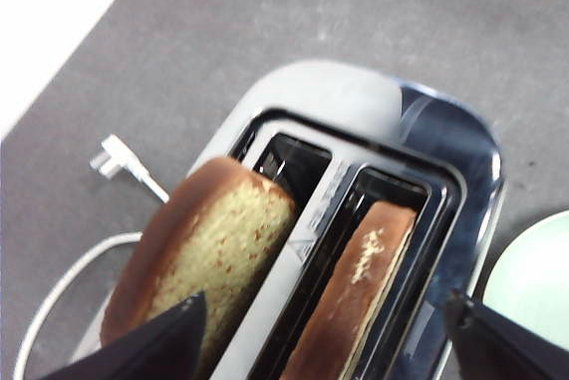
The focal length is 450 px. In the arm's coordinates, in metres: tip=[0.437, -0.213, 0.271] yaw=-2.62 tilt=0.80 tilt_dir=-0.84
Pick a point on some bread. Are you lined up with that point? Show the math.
Bread: pixel (324, 352)
Going straight down, the gripper lands at: (345, 324)
Error right in the image ≈ -0.007 m
Error up in the image ≈ -0.009 m
Image right, in the arm's axes = (cos(yaw), sin(yaw)) = (cos(-2.62), sin(-2.62)) = (-0.867, -0.498)
Image up, in the arm's axes = (-sin(yaw), cos(yaw)) = (0.498, -0.867)
Move = error right * image right + error up * image up = -0.007 * (-0.867, -0.498) + (-0.009) * (0.498, -0.867) = (0.002, 0.011) m
Target = tip + move = (0.437, -0.213) + (0.002, 0.011) = (0.439, -0.202) m
Distance to move = sqrt(0.002^2 + 0.011^2) = 0.011 m
Lined up (within 0.02 m)? 0.011 < 0.02, so yes
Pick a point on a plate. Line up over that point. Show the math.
Plate: pixel (563, 280)
Going straight down, the gripper lands at: (345, 324)
Error right in the image ≈ 0.136 m
Error up in the image ≈ 0.067 m
Image right, in the arm's axes = (cos(yaw), sin(yaw)) = (cos(-2.62), sin(-2.62)) = (-0.867, -0.498)
Image up, in the arm's axes = (-sin(yaw), cos(yaw)) = (0.498, -0.867)
Move = error right * image right + error up * image up = 0.136 * (-0.867, -0.498) + 0.067 * (0.498, -0.867) = (-0.085, -0.126) m
Target = tip + move = (0.437, -0.213) + (-0.085, -0.126) = (0.352, -0.339) m
Distance to move = sqrt((-0.085)^2 + (-0.126)^2) = 0.152 m
Already lined up (within 0.02 m)? 0.152 >= 0.02, so no
